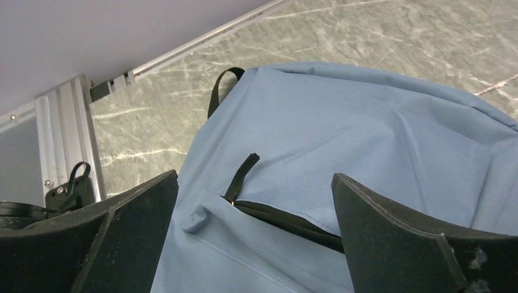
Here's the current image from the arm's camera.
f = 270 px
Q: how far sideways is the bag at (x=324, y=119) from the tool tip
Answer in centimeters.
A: Right 6.2 centimeters.
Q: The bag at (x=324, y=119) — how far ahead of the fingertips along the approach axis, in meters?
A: Approximately 0.095 meters.
